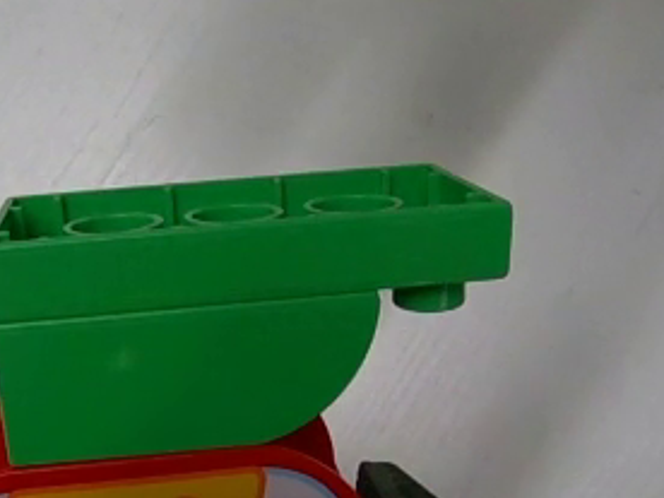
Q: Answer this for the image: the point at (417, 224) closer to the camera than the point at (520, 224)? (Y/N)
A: Y.
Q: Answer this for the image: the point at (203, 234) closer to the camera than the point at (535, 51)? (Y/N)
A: Y.
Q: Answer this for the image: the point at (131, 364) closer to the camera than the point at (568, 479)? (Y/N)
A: Y.
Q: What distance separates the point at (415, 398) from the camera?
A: 0.319 m.
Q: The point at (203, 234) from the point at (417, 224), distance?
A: 0.025 m.
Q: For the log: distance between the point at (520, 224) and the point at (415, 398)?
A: 0.069 m.
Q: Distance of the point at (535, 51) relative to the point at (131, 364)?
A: 0.270 m.
